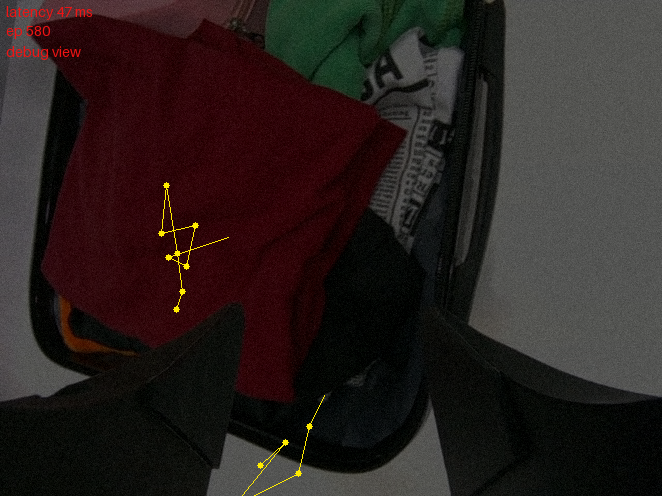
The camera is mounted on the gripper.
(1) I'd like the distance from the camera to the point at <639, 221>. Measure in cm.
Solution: 28.9 centimeters
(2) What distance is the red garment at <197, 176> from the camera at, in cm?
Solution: 26.2 centimeters
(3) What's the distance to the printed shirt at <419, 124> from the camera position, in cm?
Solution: 27.6 centimeters
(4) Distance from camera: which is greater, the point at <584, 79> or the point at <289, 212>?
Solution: The point at <584, 79>
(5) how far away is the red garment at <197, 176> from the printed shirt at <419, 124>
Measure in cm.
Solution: 15.2 centimeters
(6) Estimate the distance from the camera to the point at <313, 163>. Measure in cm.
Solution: 24.4 centimeters
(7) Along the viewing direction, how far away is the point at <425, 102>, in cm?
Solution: 26.4 centimeters
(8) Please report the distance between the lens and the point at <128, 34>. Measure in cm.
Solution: 27.7 centimeters
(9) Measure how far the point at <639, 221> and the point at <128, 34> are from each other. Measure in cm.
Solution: 38.3 centimeters
